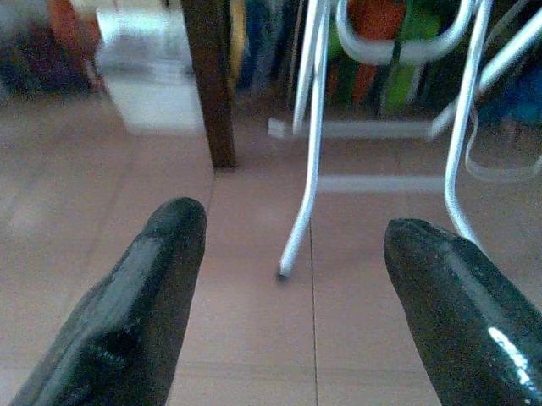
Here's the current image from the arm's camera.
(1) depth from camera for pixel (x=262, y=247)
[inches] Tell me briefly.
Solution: The z-distance from the camera to pixel (x=262, y=247) is 35.7 inches.
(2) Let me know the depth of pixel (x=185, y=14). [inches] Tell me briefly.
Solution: The range from the camera to pixel (x=185, y=14) is 31.2 inches.
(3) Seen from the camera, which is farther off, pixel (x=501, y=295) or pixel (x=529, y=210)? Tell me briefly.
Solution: Checking pixel (x=501, y=295) against pixel (x=529, y=210), the farther from the camera turns out to be pixel (x=529, y=210).
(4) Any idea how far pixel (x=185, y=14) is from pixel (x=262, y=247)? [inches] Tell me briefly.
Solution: The distance separating pixel (x=185, y=14) and pixel (x=262, y=247) is roughly 23.2 inches.
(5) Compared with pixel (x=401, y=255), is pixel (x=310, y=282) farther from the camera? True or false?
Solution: True.
